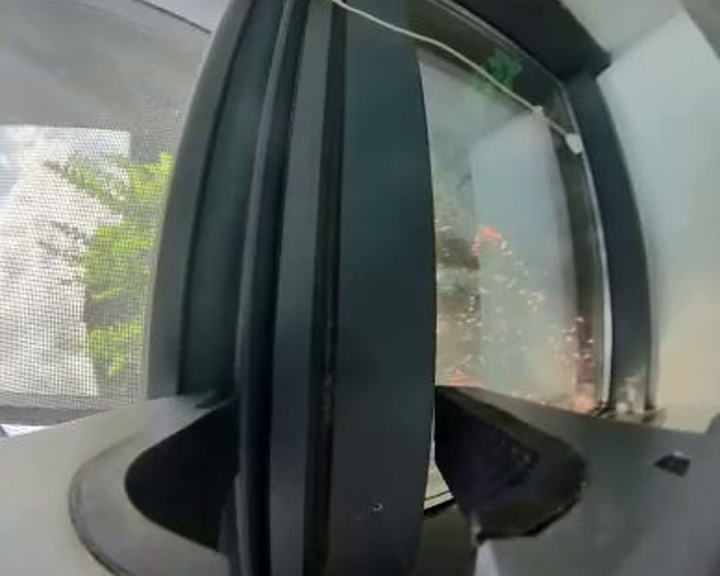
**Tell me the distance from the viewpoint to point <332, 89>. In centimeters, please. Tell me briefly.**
Along the camera's viewing axis, point <332, 89> is 12.7 cm out.

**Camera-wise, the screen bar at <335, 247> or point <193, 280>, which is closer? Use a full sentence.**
From the camera's viewpoint, the closer of the screen bar at <335, 247> and point <193, 280> is point <193, 280>.

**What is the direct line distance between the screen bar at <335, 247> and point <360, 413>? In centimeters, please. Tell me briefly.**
Straight-line distance, the screen bar at <335, 247> to point <360, 413>: 8.1 cm.

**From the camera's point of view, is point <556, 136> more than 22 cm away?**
yes

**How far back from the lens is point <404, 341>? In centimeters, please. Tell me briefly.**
The camera sees point <404, 341> at a depth of 14.7 cm.

